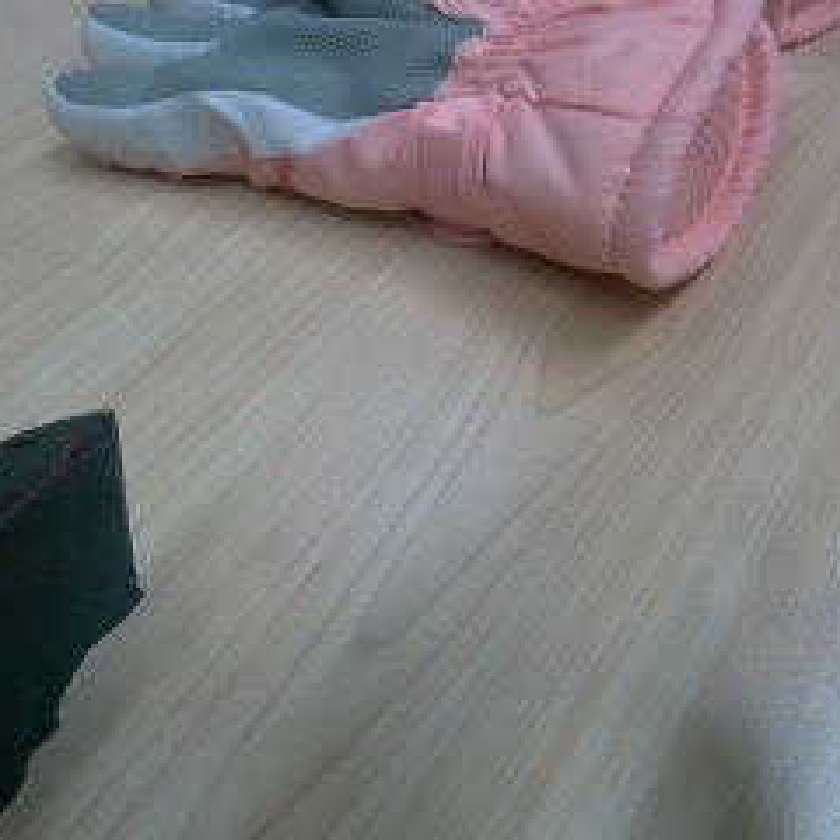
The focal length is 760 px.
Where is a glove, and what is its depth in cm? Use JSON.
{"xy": [558, 120], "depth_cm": 15.4}
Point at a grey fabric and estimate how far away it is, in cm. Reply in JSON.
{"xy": [344, 57], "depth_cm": 18.4}
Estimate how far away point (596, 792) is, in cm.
10.4
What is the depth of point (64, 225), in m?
0.205
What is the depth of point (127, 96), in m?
0.203
